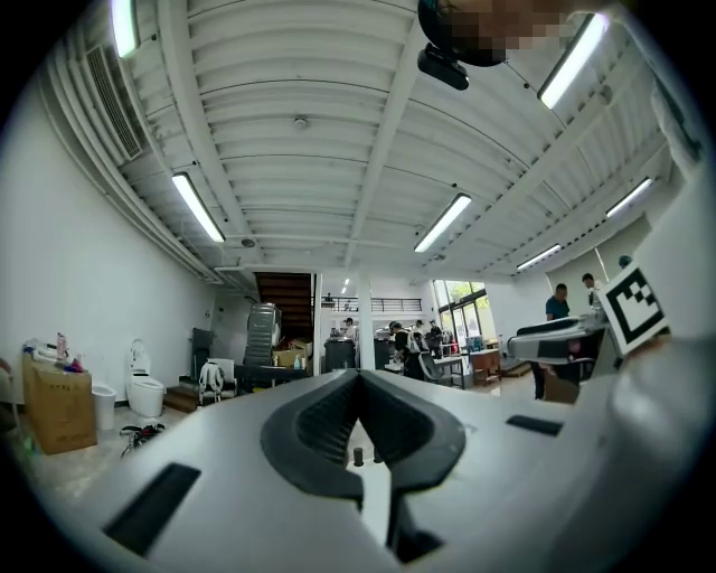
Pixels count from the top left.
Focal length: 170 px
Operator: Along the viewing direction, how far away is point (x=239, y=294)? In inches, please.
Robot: 164.2 in
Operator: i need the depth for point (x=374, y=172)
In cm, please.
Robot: 153.8 cm
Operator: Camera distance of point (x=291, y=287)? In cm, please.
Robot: 389.5 cm
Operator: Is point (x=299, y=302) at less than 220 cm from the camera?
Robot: No
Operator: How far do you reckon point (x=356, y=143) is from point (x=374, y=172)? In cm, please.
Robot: 34.3 cm
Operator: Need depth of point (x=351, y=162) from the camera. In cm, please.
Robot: 157.0 cm
